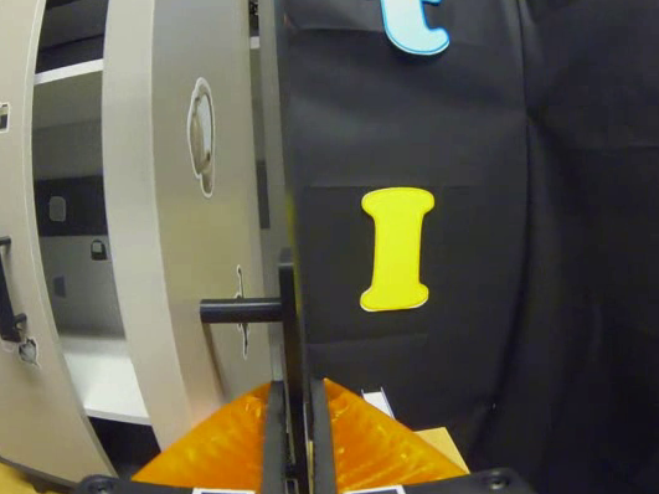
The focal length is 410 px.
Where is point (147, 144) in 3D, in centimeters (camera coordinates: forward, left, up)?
(10.1, 5.2, 3.3)

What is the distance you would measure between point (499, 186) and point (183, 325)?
0.778 meters

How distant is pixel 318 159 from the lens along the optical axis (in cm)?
71.7

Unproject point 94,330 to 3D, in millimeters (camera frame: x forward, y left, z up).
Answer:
(665, 450, -199)

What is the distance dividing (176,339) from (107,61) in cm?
10.2

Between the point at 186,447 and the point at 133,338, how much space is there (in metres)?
0.044

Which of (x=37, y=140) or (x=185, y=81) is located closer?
(x=185, y=81)

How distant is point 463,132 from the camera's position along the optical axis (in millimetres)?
741

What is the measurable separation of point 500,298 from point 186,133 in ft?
2.684

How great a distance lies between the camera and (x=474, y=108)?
2.415 ft

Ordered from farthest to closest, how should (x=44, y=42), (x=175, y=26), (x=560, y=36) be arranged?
(x=560, y=36)
(x=44, y=42)
(x=175, y=26)

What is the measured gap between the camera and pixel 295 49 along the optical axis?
674mm

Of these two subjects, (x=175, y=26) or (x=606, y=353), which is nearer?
(x=175, y=26)

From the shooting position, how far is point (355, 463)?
0.088 meters

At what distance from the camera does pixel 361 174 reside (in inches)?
28.79

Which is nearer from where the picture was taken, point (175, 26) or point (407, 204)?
point (175, 26)

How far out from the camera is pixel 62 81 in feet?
0.919

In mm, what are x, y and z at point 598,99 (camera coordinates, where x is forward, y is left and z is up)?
(573, -517, 289)

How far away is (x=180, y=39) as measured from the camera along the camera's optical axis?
11.9 centimetres

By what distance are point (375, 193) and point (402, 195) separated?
0.055 metres

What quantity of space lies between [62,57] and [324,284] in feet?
2.311

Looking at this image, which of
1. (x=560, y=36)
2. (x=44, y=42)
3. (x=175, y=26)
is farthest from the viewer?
(x=560, y=36)

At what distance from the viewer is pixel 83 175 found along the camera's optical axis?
0.626m
